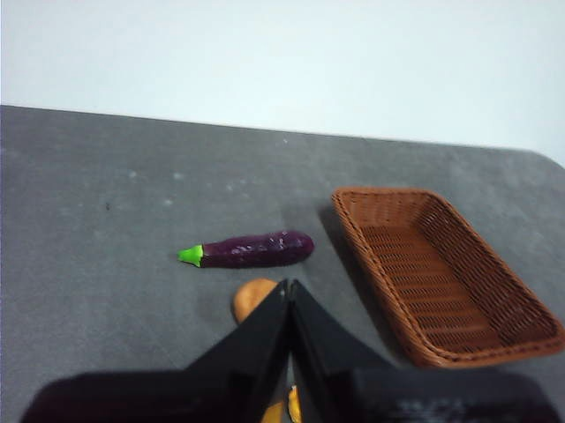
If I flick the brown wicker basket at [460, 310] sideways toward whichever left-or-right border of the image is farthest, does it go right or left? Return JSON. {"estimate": "left"}
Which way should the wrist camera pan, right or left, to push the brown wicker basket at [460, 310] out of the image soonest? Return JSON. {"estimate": "left"}
